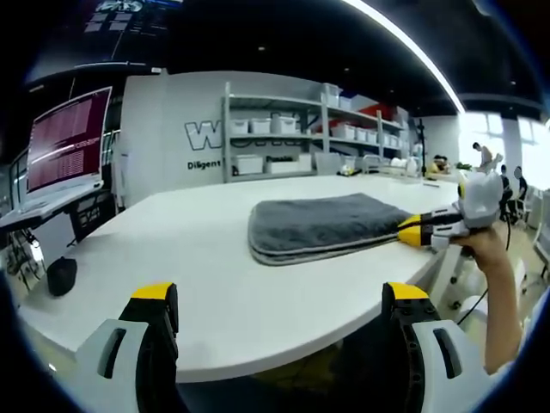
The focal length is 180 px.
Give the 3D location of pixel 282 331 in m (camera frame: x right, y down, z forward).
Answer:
(0.003, 0.101, 0.122)

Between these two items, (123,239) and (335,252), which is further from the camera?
(123,239)

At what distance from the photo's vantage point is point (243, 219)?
41.4 cm

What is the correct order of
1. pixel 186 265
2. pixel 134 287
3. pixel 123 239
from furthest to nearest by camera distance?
pixel 123 239 → pixel 186 265 → pixel 134 287

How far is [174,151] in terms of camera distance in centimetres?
239.4

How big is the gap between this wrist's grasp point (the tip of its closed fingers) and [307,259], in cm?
11.6

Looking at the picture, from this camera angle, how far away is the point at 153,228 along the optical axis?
362 millimetres

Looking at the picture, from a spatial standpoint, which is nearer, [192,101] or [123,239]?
[123,239]

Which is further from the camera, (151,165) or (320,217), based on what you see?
(151,165)

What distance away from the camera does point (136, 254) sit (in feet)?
0.770

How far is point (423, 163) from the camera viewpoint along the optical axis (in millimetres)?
1544

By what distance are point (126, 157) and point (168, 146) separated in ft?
2.337

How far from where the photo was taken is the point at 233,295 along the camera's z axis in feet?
0.551

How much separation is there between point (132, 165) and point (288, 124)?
7.814 ft

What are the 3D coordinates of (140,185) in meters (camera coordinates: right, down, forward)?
(-2.025, -0.300, 2.104)

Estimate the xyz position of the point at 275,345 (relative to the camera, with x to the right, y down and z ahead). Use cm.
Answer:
(-0.2, 10.5, 10.8)

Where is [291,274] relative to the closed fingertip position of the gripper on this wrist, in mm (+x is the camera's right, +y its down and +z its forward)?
(18, 30, 80)

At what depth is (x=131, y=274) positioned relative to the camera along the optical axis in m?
0.180

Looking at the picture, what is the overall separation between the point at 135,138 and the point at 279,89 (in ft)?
8.477

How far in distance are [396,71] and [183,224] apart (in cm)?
428.2

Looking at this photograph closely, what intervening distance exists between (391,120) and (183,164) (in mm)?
5393

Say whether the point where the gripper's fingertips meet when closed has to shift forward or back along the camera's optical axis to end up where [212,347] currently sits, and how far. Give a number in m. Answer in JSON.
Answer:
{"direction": "back", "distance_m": 0.022}

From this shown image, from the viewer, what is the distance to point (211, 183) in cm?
276.8

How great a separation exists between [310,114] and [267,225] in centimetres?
343.5

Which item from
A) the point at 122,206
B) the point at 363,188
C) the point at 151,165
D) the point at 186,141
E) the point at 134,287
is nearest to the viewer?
the point at 134,287

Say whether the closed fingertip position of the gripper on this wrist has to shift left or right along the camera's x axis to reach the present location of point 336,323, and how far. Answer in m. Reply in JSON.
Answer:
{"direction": "right", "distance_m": 0.051}

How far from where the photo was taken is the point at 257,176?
2.521 m
